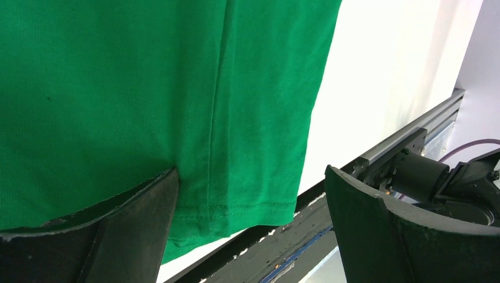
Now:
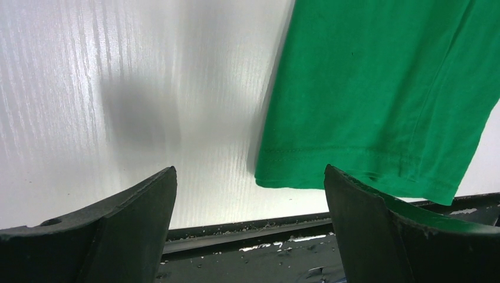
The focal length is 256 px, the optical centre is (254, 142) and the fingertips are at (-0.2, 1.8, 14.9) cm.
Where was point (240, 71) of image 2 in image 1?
out of view
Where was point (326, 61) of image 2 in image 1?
out of view
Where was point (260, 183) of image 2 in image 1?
out of view
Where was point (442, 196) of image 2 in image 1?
[280, 217]
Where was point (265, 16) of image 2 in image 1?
out of view
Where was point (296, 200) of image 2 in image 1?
out of view
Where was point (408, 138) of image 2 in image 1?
[204, 184]
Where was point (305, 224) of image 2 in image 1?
out of view
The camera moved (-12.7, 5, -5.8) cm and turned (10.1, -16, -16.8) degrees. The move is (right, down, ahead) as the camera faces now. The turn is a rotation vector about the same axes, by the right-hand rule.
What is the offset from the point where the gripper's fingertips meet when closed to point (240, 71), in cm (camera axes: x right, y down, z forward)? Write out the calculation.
Match in image 1: out of view, so can't triangulate
Depth ≈ 15.7 cm
Right of the camera = (x − centre x) × depth / focal length = (240 − 254) × 15.7 / 256 = -0.9 cm
Down from the camera = (y − centre y) × depth / focal length = (71 − 142) × 15.7 / 256 = -4.4 cm
Offset = (right, down, depth) − fingertips = (-0.9, -4.4, 15.7) − (-0.2, 1.8, 14.9) = (-0.7, -6.2, 0.8) cm
Would closing now pinch that exact spot? no
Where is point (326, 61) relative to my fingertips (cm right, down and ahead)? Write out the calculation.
Match in image 1: out of view, so can't triangulate
Depth ≈ 16.9 cm
Right of the camera = (x − centre x) × depth / focal length = (326 − 254) × 16.9 / 256 = 4.8 cm
Down from the camera = (y − centre y) × depth / focal length = (61 − 142) × 16.9 / 256 = -5.3 cm
Offset = (right, down, depth) − fingertips = (4.8, -5.3, 16.9) − (-0.2, 1.8, 14.9) = (5.0, -7.1, 2.0) cm
Would closing now pinch that exact spot? no
